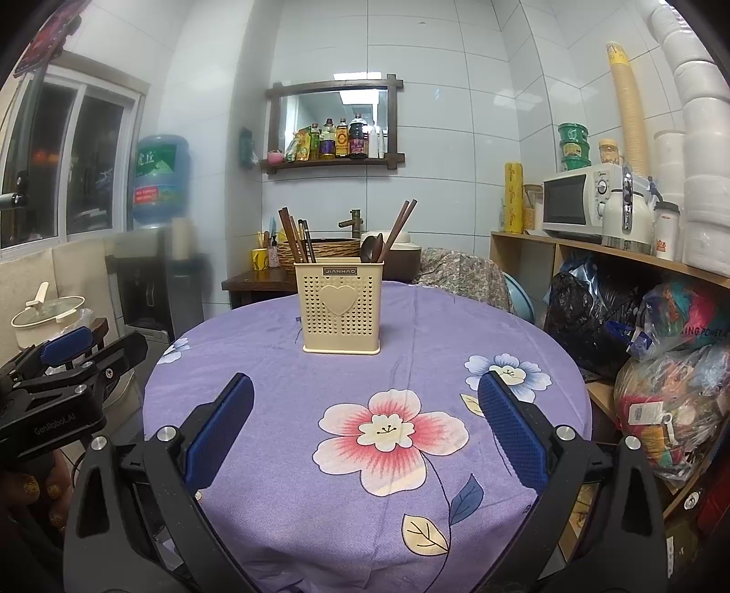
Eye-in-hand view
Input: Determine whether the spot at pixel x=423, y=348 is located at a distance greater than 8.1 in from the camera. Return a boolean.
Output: True
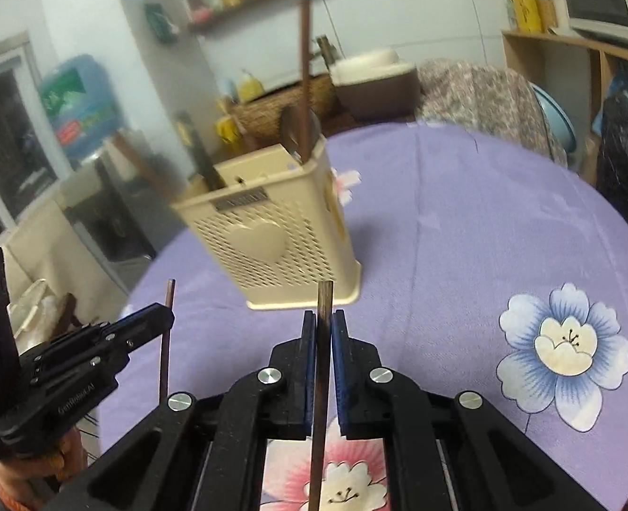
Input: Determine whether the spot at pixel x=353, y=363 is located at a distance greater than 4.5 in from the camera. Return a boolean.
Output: False
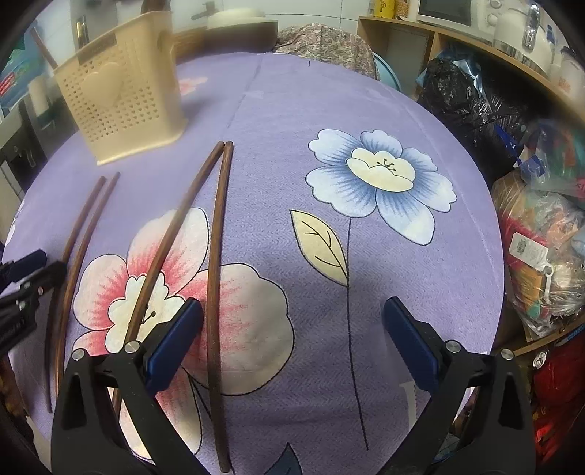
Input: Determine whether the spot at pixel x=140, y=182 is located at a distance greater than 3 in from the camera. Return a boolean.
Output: True
